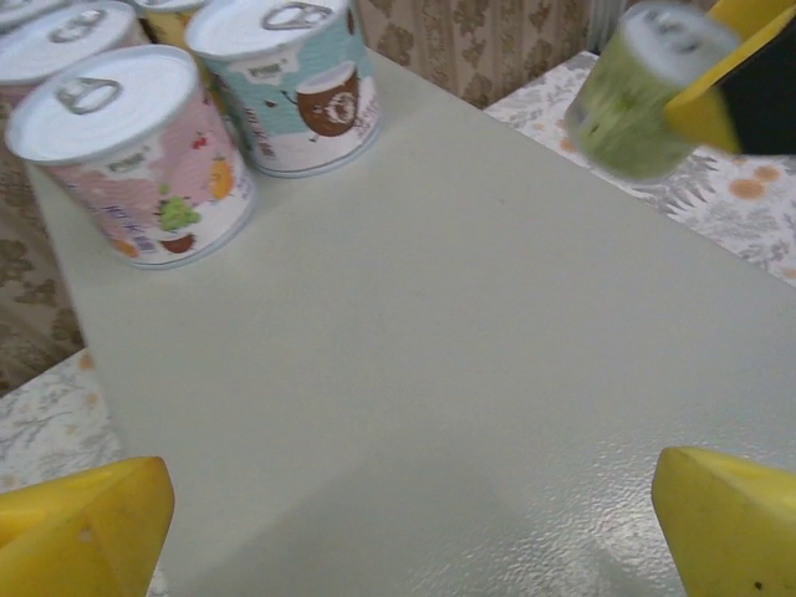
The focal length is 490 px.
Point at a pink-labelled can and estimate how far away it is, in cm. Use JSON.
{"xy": [126, 127], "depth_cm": 17.5}
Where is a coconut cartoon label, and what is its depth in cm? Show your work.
Position in the image: (172, 195)
Edges: (97, 224), (238, 153)
Span in pixels = √((238 - 97)² + (224 - 153)²) = 158 px
Real span ≈ 6.4 cm
Depth = focal length × real span / span in pixels = 490 × 6.4 / 158 = 19.8 cm
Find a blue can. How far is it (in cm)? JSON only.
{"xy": [289, 62], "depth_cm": 19.4}
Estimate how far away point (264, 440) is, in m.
0.16
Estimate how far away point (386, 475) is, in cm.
14.5
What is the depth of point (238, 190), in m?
0.22
